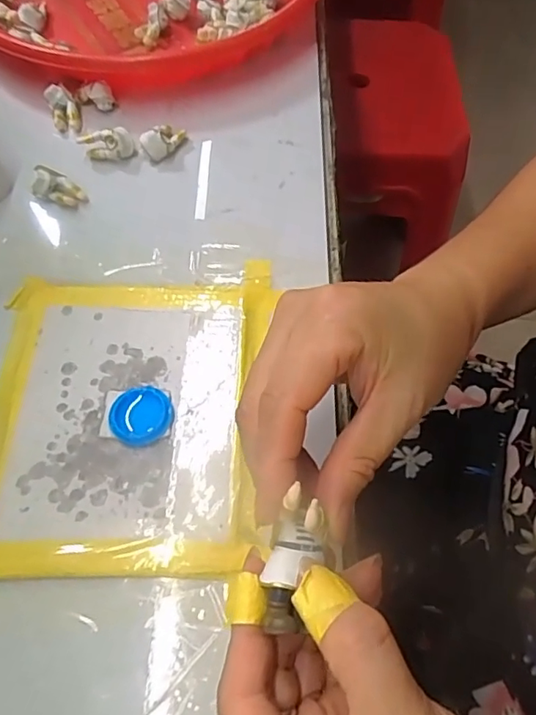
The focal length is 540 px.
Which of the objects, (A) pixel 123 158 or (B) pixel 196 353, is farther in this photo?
(A) pixel 123 158

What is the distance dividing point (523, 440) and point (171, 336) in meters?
0.19

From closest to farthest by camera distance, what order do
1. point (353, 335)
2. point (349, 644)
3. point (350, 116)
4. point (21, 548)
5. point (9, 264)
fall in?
point (349, 644) < point (353, 335) < point (21, 548) < point (9, 264) < point (350, 116)

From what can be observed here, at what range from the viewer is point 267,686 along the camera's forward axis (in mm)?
172

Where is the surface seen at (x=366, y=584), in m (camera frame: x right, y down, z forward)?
(0.035, 0.080, 0.195)

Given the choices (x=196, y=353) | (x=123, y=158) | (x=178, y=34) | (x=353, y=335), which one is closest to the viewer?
(x=353, y=335)

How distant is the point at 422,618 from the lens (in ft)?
1.10

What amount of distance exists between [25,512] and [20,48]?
0.30m

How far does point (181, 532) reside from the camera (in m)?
0.25

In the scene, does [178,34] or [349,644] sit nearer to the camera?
[349,644]

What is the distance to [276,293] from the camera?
1.000 ft

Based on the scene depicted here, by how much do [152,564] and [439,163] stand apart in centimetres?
65.9

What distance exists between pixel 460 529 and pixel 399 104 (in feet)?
2.07

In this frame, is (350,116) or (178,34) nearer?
(178,34)

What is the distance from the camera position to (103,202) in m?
0.34

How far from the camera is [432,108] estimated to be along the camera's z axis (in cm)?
74.1

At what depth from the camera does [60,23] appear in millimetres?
412

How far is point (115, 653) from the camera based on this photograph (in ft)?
0.80

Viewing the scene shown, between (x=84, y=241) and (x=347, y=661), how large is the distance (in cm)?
26.5

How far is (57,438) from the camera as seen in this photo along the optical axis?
0.885 ft

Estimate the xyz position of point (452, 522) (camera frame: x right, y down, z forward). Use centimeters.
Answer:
(11.6, 10.3, 34.0)

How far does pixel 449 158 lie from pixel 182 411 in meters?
0.61

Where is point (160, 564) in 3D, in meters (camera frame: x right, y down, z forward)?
(-0.046, 0.089, 0.244)
